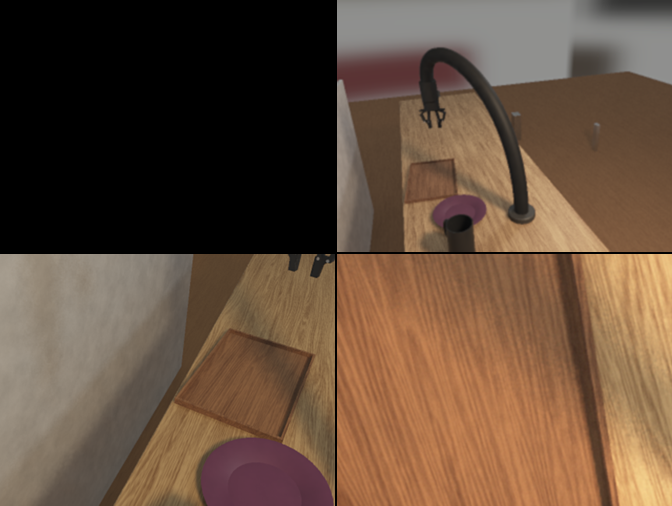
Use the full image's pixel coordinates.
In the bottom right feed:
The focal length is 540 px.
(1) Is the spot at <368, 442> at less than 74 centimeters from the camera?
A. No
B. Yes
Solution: B.
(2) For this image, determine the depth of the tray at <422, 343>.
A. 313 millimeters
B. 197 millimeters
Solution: A.
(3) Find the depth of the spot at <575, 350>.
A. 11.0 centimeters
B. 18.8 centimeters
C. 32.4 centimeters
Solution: C.
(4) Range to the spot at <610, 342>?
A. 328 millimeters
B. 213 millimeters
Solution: A.
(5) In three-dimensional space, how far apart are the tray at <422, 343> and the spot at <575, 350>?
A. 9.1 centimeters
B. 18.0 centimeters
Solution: A.
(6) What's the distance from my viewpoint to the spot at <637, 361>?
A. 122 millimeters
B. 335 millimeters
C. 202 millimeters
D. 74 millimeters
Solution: B.
